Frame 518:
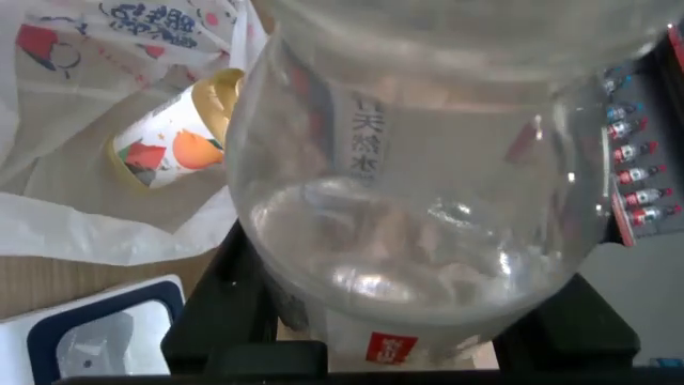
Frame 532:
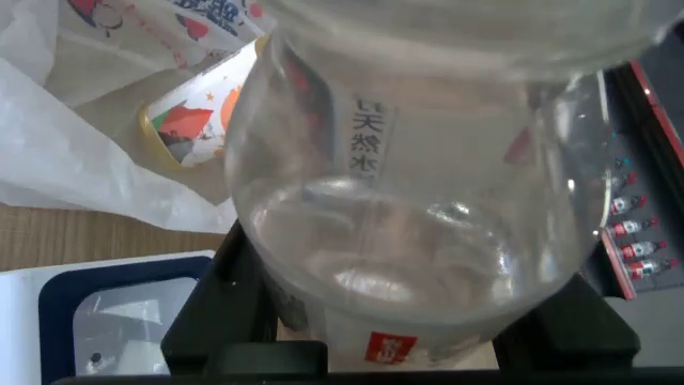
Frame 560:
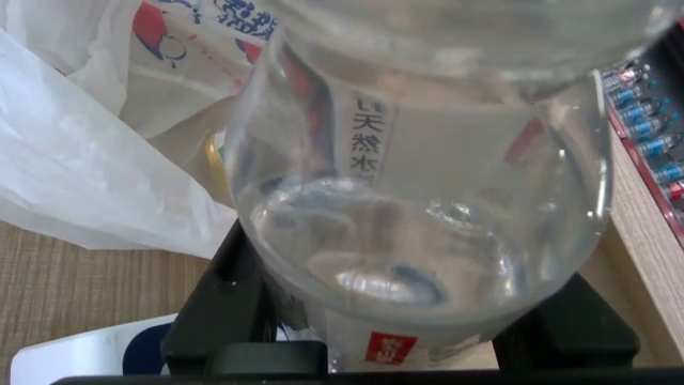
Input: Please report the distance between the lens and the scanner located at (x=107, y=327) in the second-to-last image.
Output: 15.9cm
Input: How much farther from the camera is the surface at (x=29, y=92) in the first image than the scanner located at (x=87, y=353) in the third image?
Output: 15.0cm
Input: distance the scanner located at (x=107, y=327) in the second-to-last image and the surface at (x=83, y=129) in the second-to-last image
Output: 9.2cm
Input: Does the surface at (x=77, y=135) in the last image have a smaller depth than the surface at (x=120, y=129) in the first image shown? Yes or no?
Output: yes
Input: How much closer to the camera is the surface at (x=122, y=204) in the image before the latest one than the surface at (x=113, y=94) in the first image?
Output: 15.0cm
